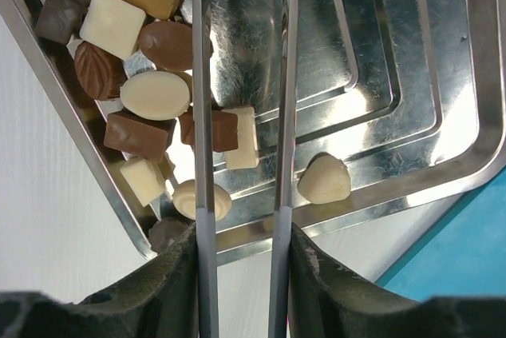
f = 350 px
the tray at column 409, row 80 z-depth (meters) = 0.204
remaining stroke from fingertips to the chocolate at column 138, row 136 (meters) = 0.070
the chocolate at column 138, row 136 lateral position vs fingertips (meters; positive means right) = -0.062
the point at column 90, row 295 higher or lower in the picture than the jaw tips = lower
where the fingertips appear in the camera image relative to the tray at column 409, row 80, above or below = below
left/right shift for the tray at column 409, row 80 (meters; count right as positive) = +0.098
